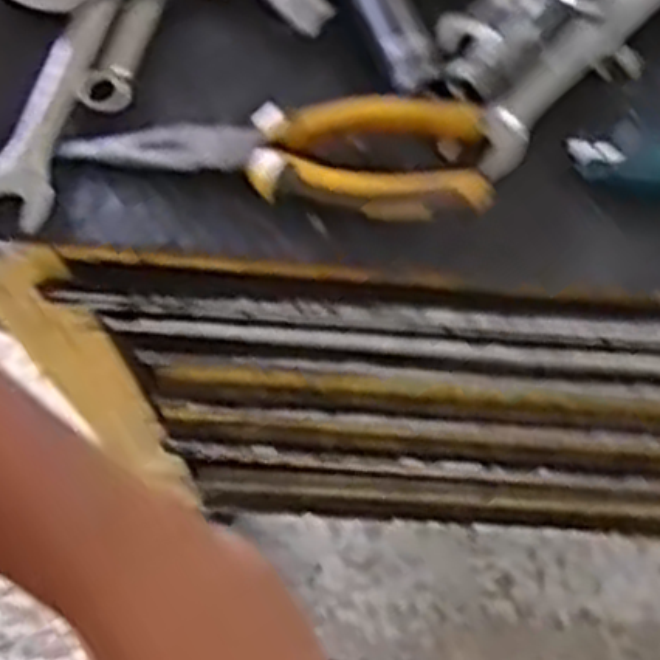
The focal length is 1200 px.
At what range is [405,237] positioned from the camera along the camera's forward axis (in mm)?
528

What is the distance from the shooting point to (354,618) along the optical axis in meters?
1.437

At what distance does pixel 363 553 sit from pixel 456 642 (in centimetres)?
14.7

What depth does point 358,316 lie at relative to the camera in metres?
0.617

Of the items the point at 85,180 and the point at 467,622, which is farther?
the point at 467,622

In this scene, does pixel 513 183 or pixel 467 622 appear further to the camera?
pixel 467 622

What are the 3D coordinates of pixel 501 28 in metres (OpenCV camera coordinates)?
(0.081, -0.142, 0.555)

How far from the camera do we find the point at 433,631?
1420 millimetres

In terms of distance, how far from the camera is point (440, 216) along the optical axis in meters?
0.522

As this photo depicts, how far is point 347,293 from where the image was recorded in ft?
1.935

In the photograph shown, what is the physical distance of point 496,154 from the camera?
0.535m

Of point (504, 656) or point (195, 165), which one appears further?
point (504, 656)

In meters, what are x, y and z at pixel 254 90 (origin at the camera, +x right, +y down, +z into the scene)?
(-0.035, -0.112, 0.556)

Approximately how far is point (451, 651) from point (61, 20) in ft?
3.412

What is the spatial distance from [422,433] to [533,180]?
368mm

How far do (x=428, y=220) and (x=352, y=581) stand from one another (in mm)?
974

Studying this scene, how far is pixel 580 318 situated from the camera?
58.3 cm

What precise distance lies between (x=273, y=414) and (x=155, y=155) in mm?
357

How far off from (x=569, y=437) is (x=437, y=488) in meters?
0.277

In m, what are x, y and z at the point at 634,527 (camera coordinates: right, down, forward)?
(0.284, 0.183, 1.121)

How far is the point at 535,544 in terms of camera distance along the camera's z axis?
1.458m
